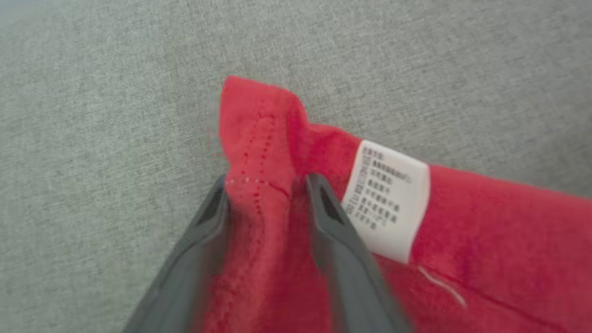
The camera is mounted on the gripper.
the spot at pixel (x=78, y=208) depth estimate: 4 inches
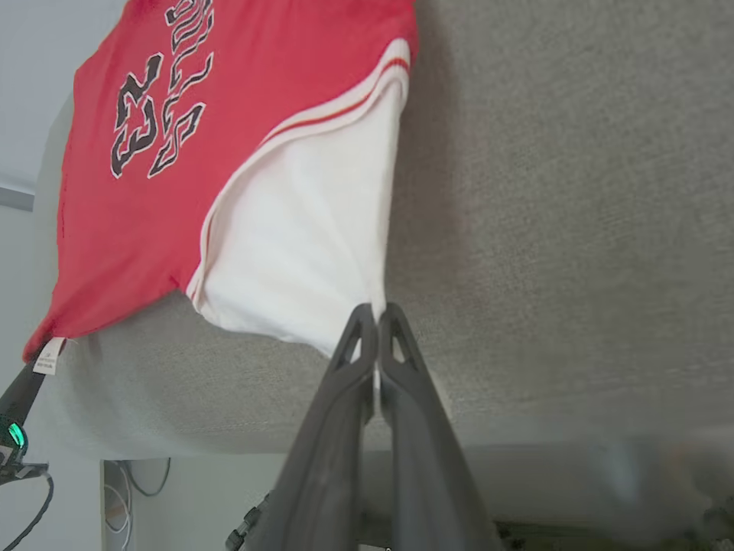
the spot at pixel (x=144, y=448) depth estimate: 13 inches
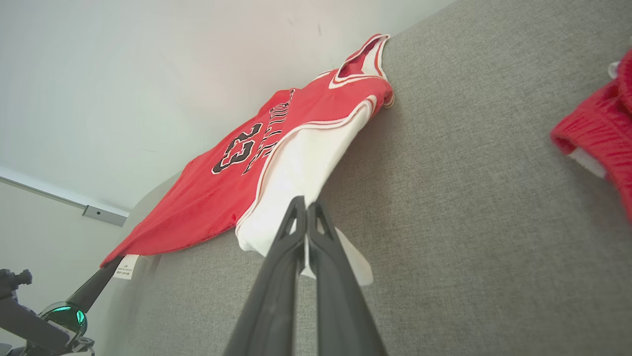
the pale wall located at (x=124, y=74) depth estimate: 19 inches
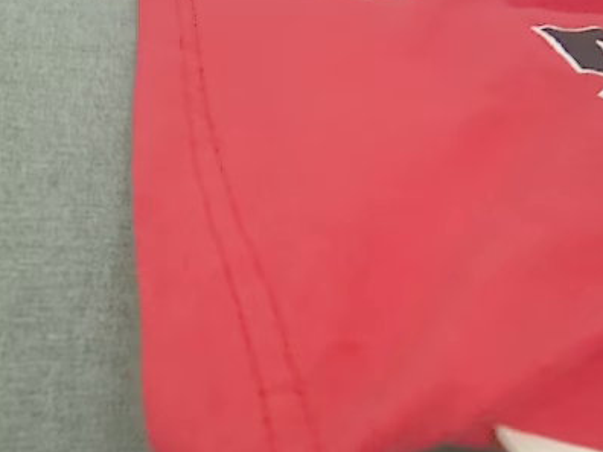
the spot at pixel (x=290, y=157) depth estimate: 7 inches
